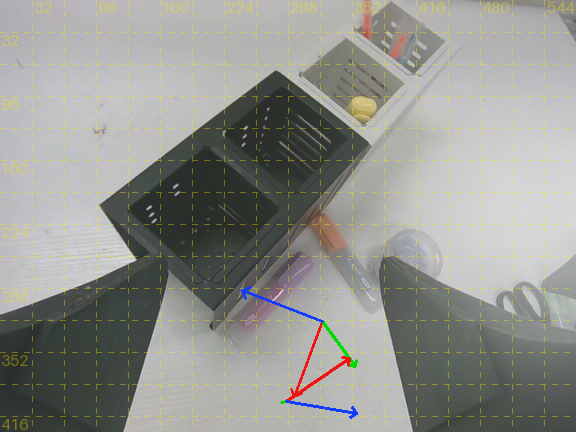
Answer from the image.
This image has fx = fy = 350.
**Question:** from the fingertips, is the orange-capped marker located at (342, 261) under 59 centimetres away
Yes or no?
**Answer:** yes

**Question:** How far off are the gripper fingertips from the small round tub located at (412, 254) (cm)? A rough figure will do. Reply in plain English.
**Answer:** From the fingertips, the distance to the small round tub located at (412, 254) comes to 25 centimetres.

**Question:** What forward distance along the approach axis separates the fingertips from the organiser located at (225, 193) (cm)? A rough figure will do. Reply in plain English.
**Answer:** In the pointing direction, the distance still to close between the jaws and the organiser located at (225, 193) is 13 centimetres.

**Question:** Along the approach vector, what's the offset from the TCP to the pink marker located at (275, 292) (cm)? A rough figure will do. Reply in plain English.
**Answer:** Only counting the approach direction, the pink marker located at (275, 292) is forward of the fingertip plane by 9 centimetres.

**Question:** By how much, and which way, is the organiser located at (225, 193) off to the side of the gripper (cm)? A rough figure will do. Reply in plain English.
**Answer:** To be in line with the organiser located at (225, 193), the fingertips should slide 5 centimetres left.

